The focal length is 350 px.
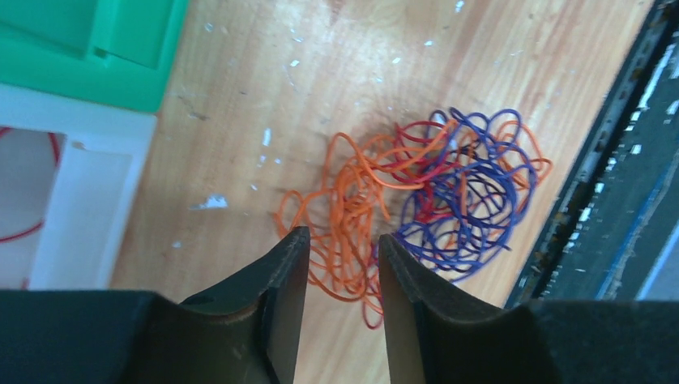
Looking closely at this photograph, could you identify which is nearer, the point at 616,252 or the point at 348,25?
the point at 348,25

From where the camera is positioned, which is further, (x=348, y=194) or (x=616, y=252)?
(x=616, y=252)

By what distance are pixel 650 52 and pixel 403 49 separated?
0.201m

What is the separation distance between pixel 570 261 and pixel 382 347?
0.174m

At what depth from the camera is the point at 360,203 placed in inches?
7.55

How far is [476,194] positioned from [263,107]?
141 millimetres

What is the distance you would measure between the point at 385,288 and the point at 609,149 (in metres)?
0.248

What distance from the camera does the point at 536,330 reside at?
0.033m

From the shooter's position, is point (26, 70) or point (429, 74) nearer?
point (26, 70)

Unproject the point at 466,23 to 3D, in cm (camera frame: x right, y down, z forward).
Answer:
(7.0, -9.3, 19.3)

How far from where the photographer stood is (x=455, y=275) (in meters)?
0.242

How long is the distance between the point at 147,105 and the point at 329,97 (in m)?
0.086

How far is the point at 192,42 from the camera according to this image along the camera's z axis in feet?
0.506

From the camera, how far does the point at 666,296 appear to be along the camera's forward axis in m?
0.336

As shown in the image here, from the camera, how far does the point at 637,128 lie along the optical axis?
263mm

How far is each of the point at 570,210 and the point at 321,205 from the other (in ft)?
0.678

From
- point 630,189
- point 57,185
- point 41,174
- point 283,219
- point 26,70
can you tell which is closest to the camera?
point 26,70

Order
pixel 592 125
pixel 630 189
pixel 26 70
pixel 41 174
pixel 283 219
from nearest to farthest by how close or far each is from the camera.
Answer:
pixel 26 70 < pixel 41 174 < pixel 283 219 < pixel 592 125 < pixel 630 189

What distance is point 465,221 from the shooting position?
19.4 centimetres

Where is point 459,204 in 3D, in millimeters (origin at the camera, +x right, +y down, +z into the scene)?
(66, 7, 192)

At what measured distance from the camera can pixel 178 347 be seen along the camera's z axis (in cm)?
4.3

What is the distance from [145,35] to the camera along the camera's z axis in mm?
115

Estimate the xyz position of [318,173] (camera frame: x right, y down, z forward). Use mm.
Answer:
(-11, -10, 190)
